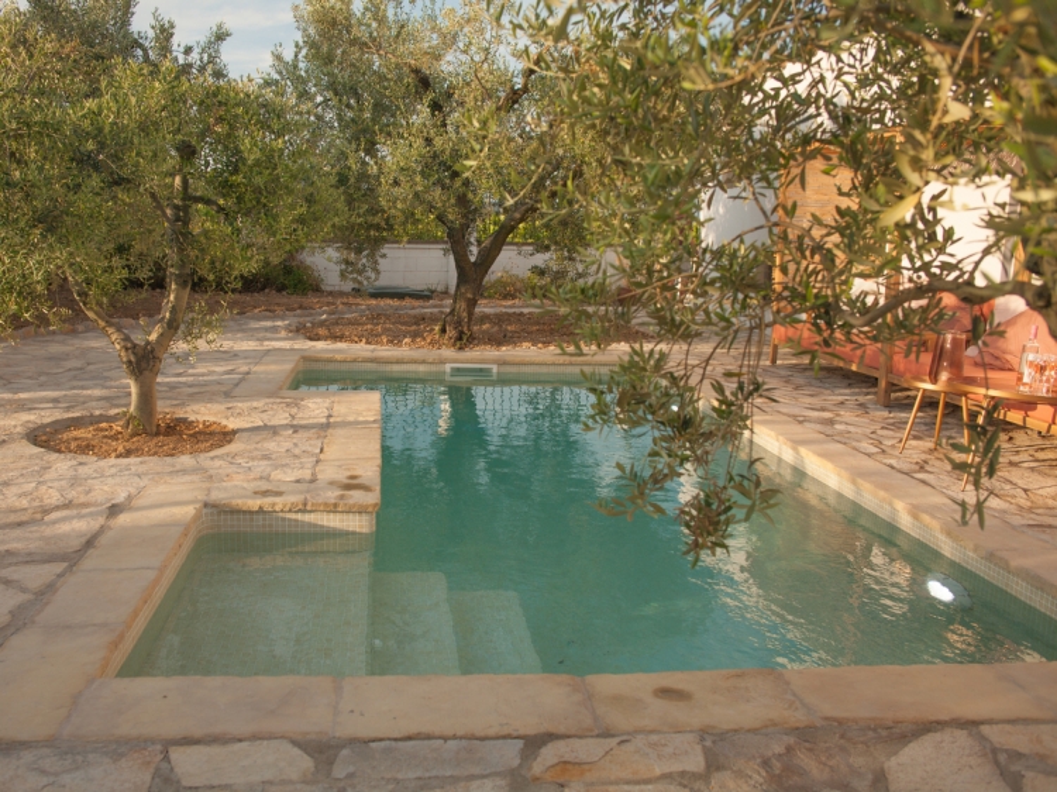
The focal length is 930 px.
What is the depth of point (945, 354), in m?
7.320
